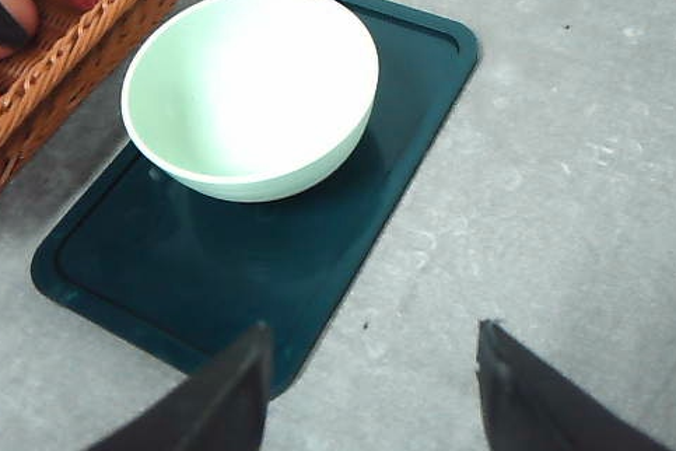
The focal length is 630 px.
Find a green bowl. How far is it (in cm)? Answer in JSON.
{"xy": [249, 88], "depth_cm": 38.1}
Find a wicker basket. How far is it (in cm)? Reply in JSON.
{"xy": [95, 41], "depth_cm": 36.2}
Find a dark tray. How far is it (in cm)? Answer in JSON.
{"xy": [388, 179], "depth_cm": 35.8}
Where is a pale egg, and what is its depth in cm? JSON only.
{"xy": [17, 4], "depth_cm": 39.9}
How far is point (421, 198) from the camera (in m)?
0.356
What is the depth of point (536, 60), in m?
0.402
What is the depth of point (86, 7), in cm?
40.8
